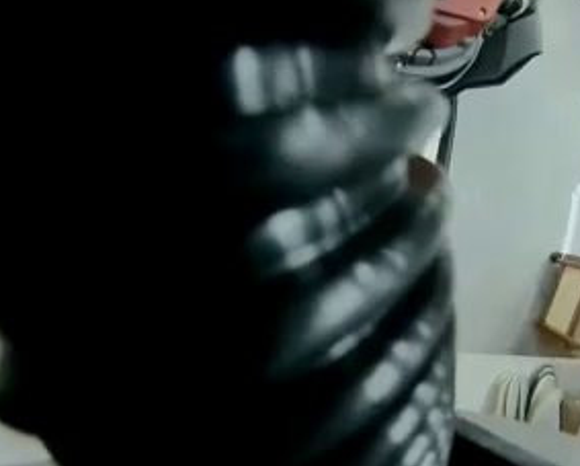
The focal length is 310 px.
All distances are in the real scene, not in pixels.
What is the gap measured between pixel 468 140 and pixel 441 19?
505mm

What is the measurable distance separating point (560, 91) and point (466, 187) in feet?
1.86

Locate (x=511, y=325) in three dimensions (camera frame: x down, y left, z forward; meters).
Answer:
(0.305, -0.720, 0.819)

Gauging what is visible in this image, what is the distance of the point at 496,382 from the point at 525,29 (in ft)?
2.74

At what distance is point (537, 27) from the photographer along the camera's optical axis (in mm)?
390

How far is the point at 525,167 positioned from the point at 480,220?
255 millimetres

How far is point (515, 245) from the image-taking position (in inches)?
31.87

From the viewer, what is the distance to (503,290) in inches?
32.10

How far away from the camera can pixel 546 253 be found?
2.652 ft

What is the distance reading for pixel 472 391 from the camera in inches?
25.49

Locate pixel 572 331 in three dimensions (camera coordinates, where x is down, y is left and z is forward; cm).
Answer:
(29.4, -83.9, 65.3)

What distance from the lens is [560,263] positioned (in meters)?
0.77

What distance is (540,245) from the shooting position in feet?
2.65

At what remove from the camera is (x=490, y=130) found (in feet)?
2.60
